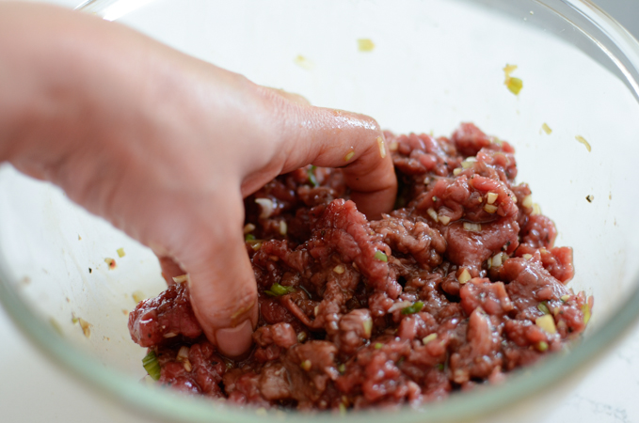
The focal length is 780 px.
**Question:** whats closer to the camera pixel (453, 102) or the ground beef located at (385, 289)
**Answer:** the ground beef located at (385, 289)

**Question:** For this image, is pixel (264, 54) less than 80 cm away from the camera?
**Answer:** yes

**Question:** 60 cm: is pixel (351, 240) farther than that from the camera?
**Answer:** no

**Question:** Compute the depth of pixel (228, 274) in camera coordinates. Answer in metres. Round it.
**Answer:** 0.27 m

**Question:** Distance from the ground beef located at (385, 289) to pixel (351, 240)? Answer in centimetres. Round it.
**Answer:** 2 cm

